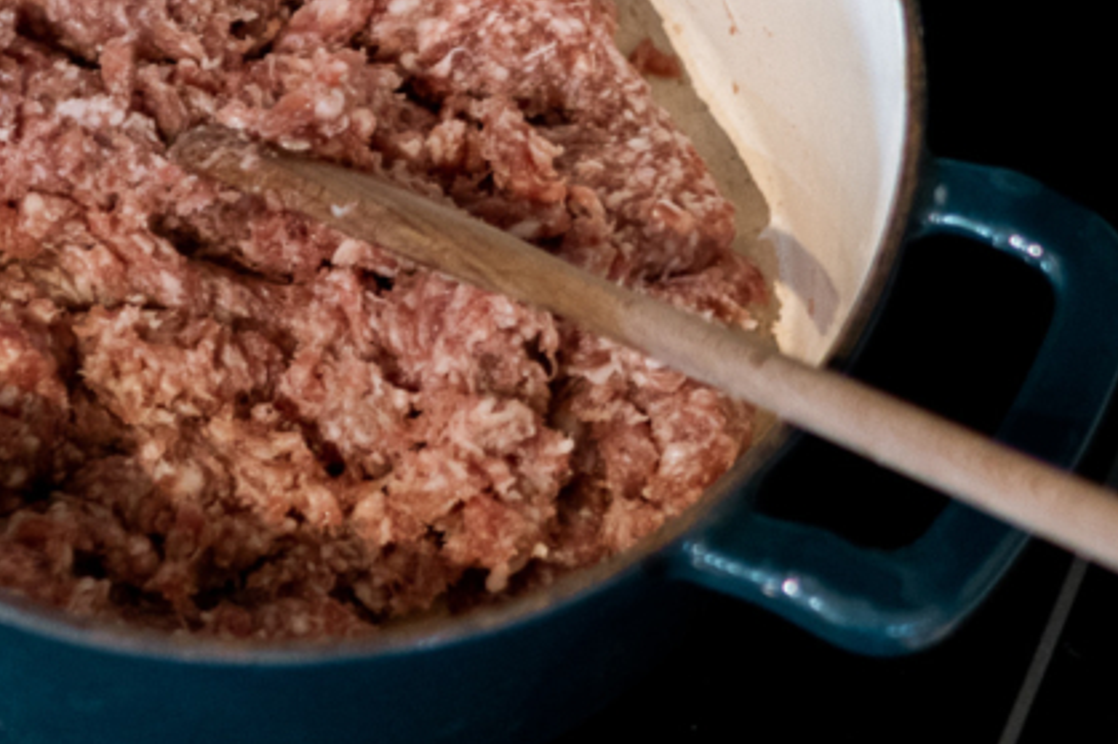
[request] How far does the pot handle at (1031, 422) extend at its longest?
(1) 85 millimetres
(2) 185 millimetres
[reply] (1) 85 millimetres
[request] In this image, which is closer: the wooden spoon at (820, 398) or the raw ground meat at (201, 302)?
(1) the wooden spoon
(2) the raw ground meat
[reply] (1) the wooden spoon
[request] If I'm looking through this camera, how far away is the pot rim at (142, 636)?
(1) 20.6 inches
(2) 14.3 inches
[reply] (1) 20.6 inches
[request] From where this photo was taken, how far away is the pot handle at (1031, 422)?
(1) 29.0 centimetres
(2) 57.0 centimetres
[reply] (2) 57.0 centimetres
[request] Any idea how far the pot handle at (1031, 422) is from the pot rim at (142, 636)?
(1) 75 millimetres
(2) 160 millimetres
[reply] (2) 160 millimetres
